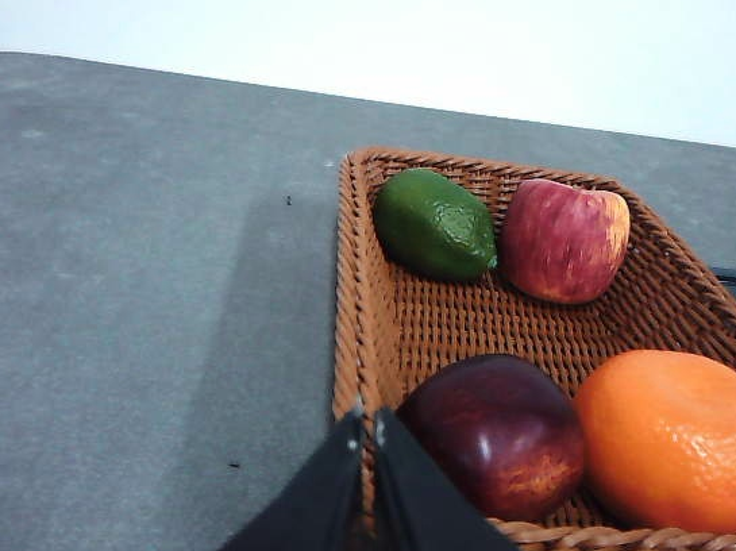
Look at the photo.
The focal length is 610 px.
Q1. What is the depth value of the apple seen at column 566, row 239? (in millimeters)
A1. ~334 mm.

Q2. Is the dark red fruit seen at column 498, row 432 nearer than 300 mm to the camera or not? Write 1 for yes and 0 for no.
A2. 1

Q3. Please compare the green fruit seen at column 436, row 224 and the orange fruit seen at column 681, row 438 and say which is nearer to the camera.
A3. The orange fruit.

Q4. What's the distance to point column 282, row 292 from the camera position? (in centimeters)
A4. ~36.5 cm.

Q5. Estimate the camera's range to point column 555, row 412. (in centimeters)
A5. ~21.0 cm.

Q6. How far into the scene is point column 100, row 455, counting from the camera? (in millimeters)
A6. ~251 mm.

